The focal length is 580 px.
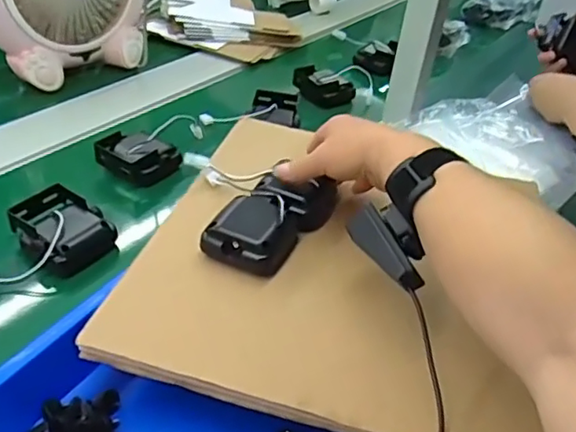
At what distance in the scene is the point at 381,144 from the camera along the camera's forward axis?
444 mm

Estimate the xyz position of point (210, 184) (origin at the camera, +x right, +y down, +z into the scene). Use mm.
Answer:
(-75, -30, 562)

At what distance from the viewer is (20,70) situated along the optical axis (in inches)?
30.15

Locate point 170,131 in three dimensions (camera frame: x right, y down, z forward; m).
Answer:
(-0.147, -0.106, 0.728)

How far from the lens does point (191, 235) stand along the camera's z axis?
492 mm

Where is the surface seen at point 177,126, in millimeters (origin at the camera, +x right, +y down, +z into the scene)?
(-138, -112, 727)

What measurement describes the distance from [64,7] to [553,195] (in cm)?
69.4

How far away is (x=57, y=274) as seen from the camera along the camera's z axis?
1.746ft

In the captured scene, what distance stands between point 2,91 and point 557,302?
0.961 m

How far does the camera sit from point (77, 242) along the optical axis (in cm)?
53.4

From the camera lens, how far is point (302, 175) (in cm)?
50.9

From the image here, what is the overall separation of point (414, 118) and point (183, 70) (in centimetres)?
35.6

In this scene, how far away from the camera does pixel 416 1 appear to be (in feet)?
2.357

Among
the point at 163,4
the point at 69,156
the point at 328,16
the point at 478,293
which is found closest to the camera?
the point at 478,293

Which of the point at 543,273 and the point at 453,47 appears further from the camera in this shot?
the point at 453,47

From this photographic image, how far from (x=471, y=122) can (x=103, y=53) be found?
0.537 m

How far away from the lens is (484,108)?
84.7 centimetres

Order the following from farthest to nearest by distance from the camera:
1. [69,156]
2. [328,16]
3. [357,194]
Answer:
1. [328,16]
2. [69,156]
3. [357,194]

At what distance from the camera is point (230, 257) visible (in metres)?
0.466

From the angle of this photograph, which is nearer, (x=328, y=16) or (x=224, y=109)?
(x=224, y=109)

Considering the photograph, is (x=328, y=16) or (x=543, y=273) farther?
(x=328, y=16)

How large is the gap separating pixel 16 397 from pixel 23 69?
48.0 cm

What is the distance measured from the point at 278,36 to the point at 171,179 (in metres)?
0.427
